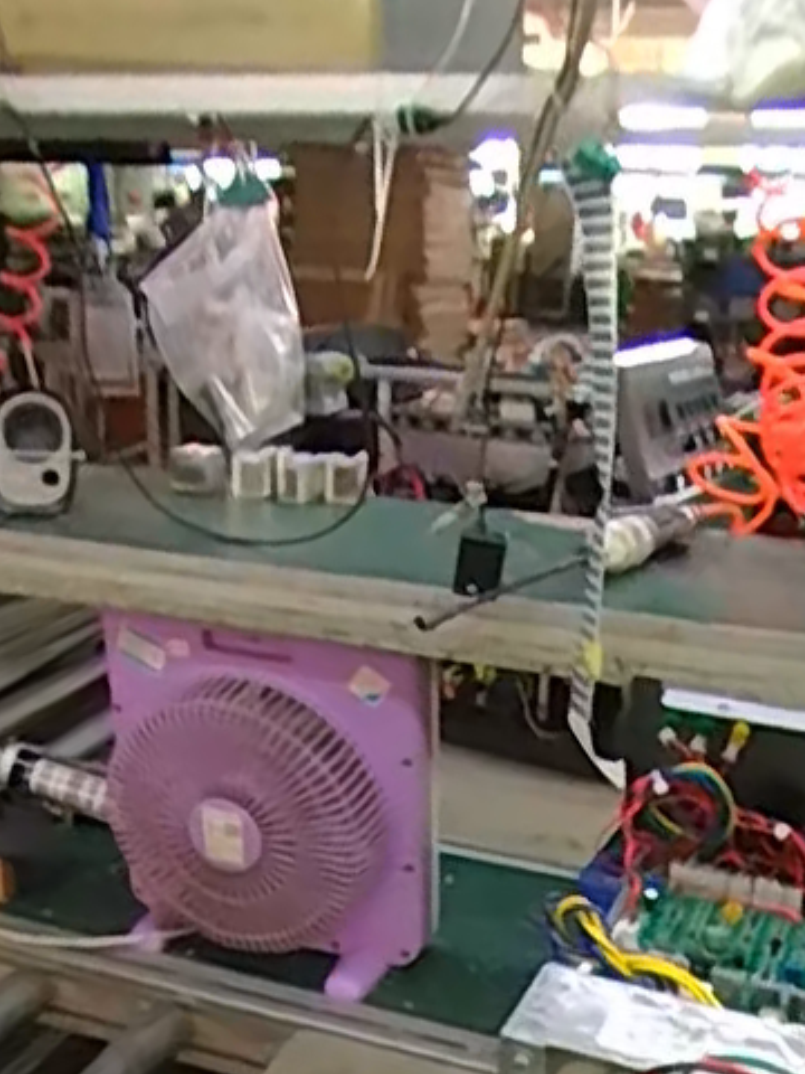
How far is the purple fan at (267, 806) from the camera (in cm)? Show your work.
Edges: (326, 641), (328, 996)
Real size ≈ 32.6 cm
Apparent size = √((328 − 326)² + (996 − 641)²) = 355 px
Focal length ≈ 1290 px
Distance = focal length × real size / apparent size = 1290 × 32.6 / 355 = 118.5 cm
